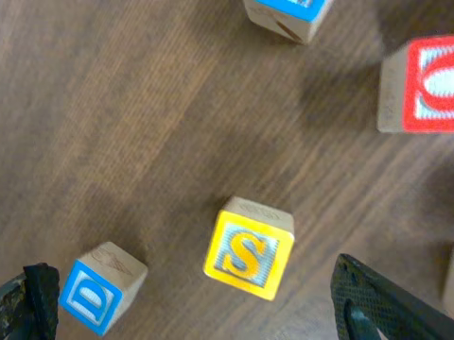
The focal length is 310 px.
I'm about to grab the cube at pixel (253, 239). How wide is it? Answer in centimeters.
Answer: 3.2 cm
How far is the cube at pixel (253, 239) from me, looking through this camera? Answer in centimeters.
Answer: 12.8 cm
